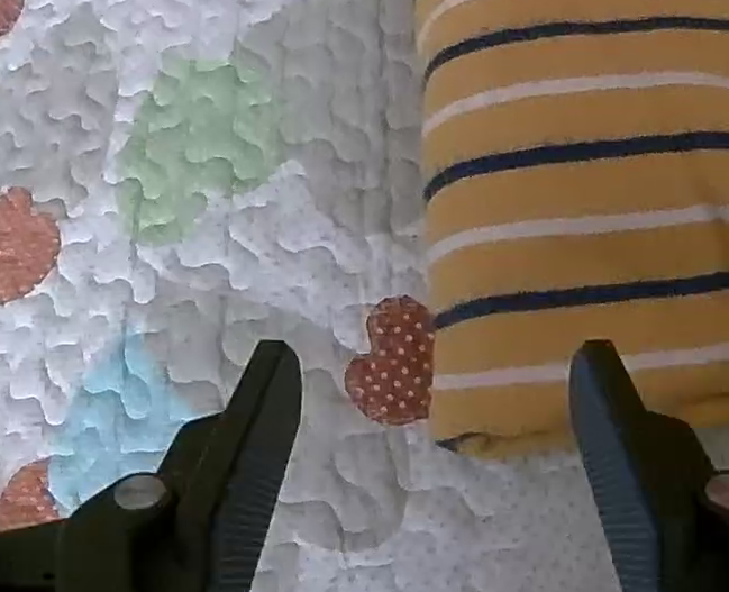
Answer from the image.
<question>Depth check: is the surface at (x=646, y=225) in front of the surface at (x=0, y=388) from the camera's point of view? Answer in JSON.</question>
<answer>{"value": true}</answer>
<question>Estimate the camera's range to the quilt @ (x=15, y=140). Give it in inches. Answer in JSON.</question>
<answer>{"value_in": 12.7}</answer>
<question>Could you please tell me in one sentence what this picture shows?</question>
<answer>A folded mustard-yellow fabric item with navy and white stripes lies on a patterned quilt, with two dark gripper fingers in the foreground.</answer>
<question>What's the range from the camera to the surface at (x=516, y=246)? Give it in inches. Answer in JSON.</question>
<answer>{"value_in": 7.7}</answer>
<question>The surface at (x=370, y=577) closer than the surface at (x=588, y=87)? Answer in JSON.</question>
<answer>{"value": false}</answer>
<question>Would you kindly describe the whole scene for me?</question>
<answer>The camera looks down on a pale quilted cover decorated with colourful shapes, including a reddish-brown heart with light dots and patches of green and blue. On the right lies a folded yellow cloth item with dark blue and white stripes. Two dark gripper fingers reach into view from the bottom, one on each side.</answer>
